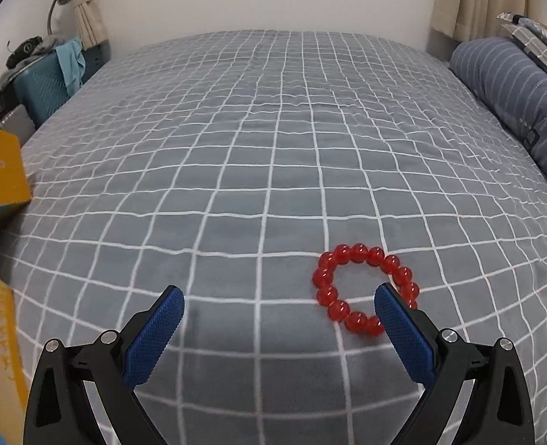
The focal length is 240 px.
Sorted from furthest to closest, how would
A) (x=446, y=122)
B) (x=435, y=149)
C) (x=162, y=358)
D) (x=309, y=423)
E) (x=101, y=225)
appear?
(x=446, y=122) → (x=435, y=149) → (x=101, y=225) → (x=162, y=358) → (x=309, y=423)

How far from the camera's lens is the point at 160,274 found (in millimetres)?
155

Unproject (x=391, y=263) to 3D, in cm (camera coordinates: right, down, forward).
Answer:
(8.6, 2.9, 15.5)

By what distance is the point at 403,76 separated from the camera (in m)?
0.515

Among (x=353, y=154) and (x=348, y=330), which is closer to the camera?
(x=348, y=330)

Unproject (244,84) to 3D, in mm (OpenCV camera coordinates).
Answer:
(-60, -280, 420)

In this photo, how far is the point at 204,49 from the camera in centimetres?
59.1

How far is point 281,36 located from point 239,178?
747 mm

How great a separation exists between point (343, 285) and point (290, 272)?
0.037 metres

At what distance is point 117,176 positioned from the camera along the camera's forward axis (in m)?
0.237

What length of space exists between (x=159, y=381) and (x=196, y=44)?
90.9 centimetres

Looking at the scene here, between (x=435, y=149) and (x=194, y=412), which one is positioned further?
(x=435, y=149)

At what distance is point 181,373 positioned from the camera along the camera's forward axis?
0.368 feet

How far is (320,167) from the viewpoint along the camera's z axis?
9.31 inches

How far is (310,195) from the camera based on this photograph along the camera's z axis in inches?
8.20

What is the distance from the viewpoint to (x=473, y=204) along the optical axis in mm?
202

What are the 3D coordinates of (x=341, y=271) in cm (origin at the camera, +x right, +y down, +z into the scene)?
(4.7, 3.4, 15.8)

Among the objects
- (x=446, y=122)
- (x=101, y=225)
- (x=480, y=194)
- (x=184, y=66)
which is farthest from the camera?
(x=184, y=66)

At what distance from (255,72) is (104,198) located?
0.435 m

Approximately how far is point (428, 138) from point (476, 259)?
23.2 centimetres

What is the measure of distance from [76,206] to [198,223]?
0.173 meters

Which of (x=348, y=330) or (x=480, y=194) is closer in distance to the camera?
(x=348, y=330)

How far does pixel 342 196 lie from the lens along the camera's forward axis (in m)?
0.208
